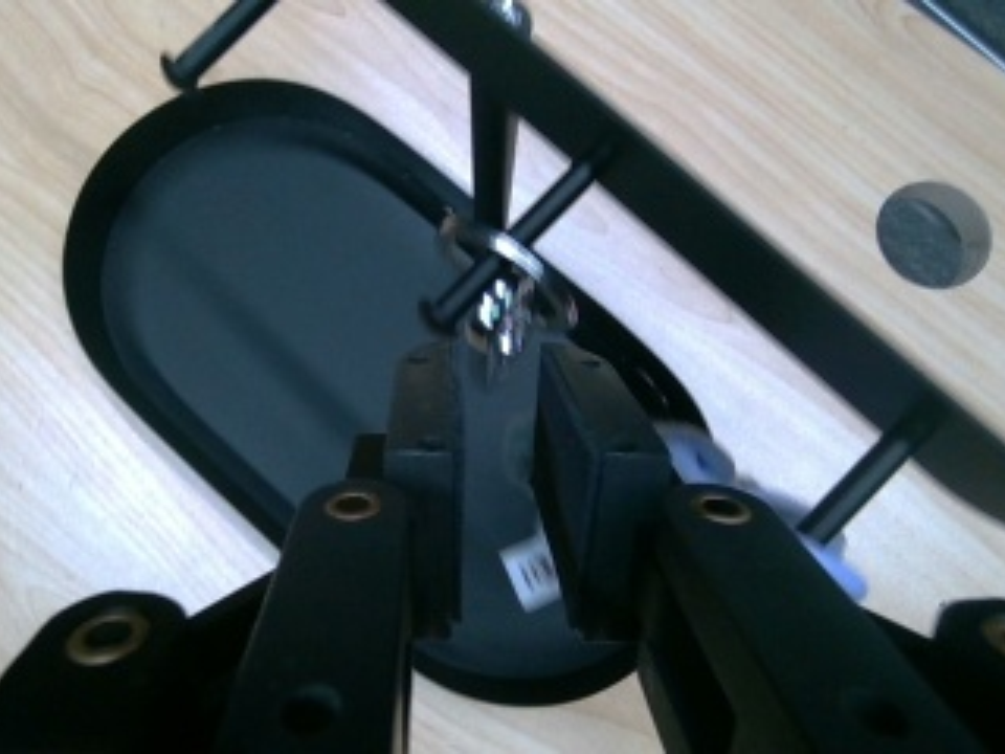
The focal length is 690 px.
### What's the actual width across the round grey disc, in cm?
~5.0cm.

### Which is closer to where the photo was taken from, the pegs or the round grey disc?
The pegs.

